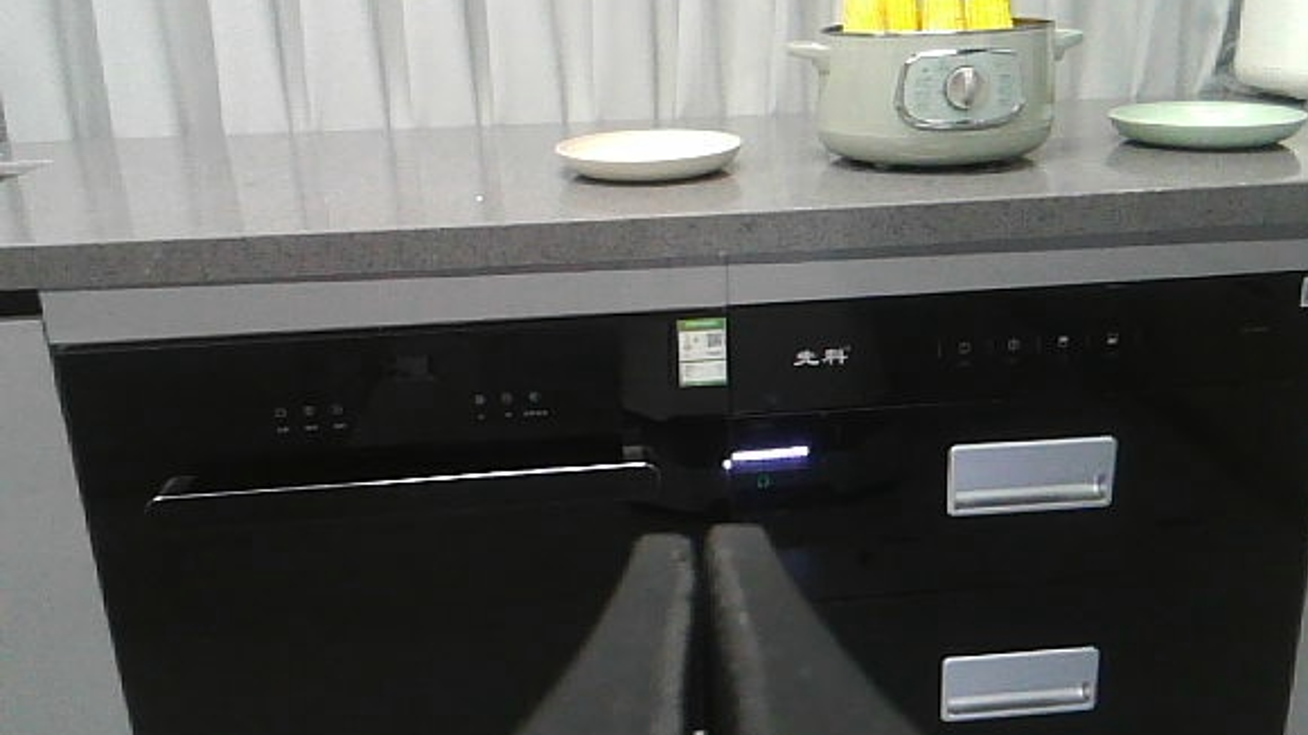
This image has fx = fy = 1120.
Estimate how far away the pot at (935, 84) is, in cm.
109.5
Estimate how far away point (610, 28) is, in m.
1.564
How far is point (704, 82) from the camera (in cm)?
141.8
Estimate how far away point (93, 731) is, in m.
1.081
